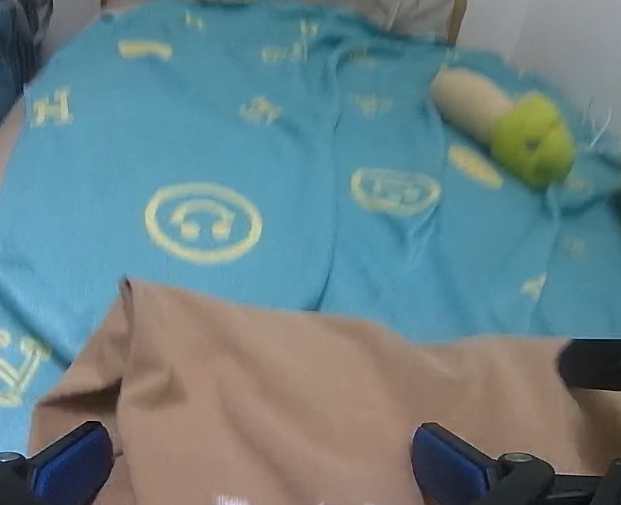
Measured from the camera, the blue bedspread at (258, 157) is 42.4 centimeters away.
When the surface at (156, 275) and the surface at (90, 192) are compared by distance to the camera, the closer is the surface at (156, 275).
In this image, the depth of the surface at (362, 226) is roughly 37.5 centimeters.
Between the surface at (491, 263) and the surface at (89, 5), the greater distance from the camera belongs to the surface at (89, 5).
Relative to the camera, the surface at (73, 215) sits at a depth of 32.0 centimeters.
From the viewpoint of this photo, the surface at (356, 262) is 34.2 centimeters away.
